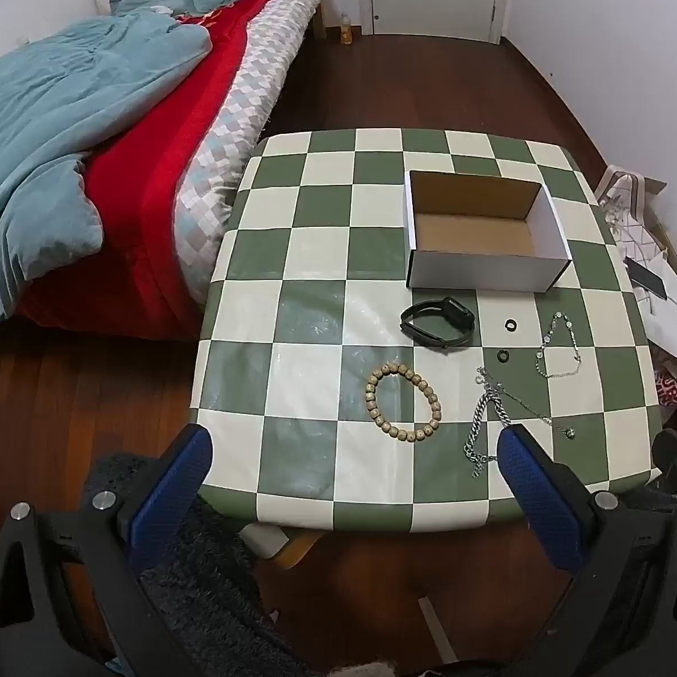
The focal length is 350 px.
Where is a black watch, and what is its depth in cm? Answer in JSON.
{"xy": [449, 309], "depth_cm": 35.9}
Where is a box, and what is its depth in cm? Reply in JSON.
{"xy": [483, 232], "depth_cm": 42.4}
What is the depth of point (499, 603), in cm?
56.2
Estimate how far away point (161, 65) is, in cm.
54.0
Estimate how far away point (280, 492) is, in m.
0.310
